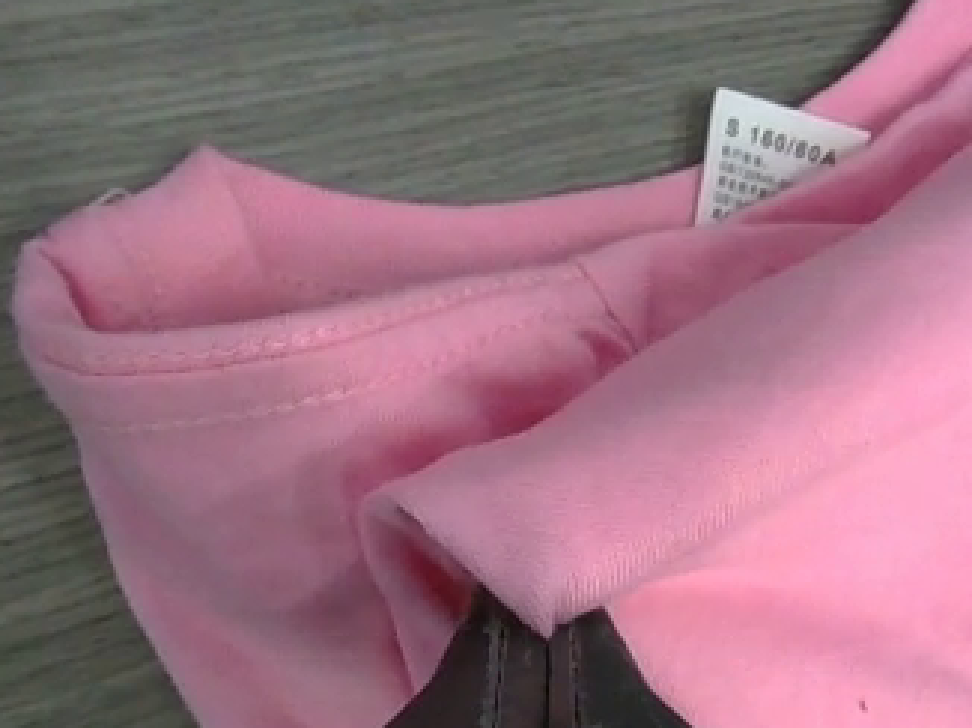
Prompt: Must the jaws be moved left so they line up with the white label at (776, 156)? (yes/no)
Response: No.

Prompt: Would the gripper still be short of the white label at (776, 156) after advancing 2.1 inches in the direction it points? (yes/no)
Response: Yes.

